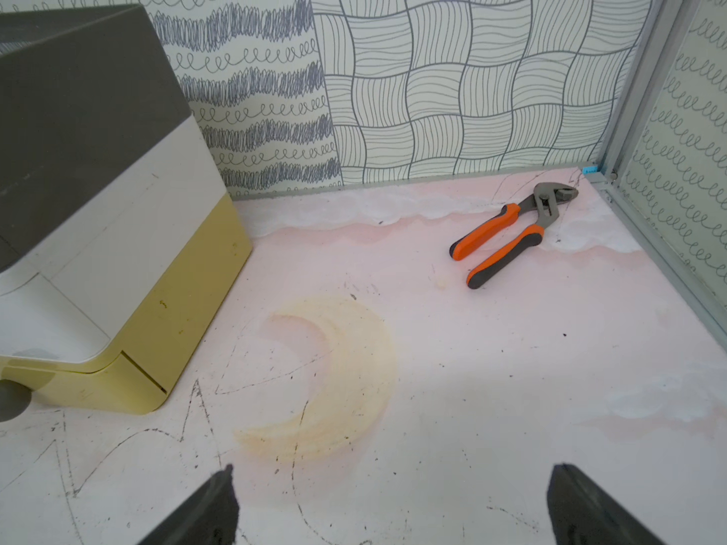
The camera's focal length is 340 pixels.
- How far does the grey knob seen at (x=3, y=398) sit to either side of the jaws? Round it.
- Just about 28 cm left.
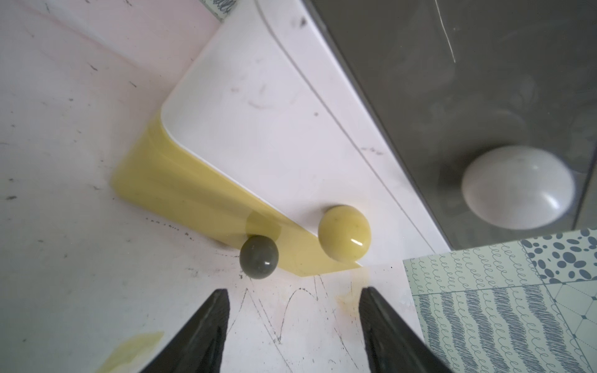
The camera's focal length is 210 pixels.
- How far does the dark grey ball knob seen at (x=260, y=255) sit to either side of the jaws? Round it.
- Just about 2 cm left.
